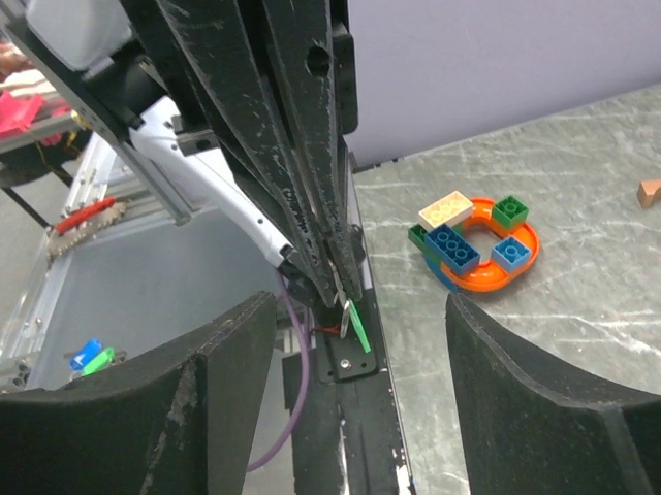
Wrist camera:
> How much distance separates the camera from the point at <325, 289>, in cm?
It's about 16.1 cm away.
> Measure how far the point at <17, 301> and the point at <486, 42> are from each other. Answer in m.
About 0.856 m apart.
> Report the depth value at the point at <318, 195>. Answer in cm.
Roughly 15.0 cm.
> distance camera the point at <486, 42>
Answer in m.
I'd say 0.629 m.
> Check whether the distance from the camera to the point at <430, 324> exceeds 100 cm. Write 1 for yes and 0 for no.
0
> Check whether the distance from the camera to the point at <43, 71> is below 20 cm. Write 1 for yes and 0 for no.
0
